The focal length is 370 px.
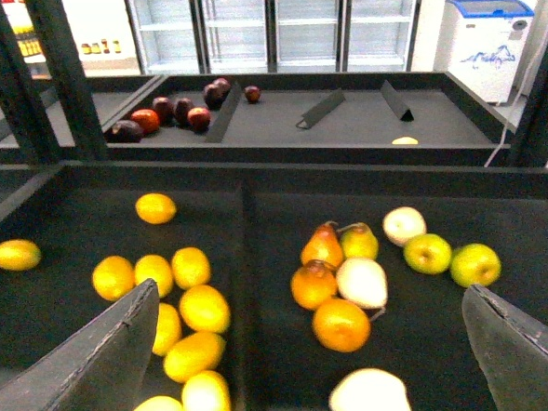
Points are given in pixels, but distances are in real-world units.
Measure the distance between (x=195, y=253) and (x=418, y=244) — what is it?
0.394 meters

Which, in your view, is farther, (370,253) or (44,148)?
(44,148)

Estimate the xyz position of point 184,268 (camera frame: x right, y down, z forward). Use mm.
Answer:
(-150, 106, 625)

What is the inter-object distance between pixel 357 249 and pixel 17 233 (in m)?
0.701

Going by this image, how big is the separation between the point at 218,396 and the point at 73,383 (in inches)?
16.40

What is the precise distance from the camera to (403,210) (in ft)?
2.398

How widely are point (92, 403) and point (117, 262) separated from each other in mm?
623

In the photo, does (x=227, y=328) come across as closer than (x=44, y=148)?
Yes

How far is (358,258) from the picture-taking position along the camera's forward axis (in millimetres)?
628

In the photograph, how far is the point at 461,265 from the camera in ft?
1.996

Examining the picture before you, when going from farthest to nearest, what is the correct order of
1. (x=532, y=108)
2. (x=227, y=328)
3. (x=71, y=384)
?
1. (x=532, y=108)
2. (x=227, y=328)
3. (x=71, y=384)

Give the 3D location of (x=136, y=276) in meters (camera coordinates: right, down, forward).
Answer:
(-0.234, 0.121, 0.630)

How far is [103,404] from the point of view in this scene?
74 mm

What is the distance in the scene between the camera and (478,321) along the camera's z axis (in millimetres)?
91

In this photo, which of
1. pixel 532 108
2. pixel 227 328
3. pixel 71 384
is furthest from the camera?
pixel 532 108

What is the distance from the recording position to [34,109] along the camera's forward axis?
0.894 m

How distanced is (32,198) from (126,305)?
2.953ft

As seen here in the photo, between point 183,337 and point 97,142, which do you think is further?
point 97,142

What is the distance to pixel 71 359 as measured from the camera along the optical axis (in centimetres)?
6.9

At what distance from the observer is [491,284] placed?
0.632 meters

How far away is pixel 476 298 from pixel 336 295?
1.681 feet

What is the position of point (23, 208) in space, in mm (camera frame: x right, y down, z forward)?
(-542, 7, 805)

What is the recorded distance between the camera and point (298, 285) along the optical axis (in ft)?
1.928
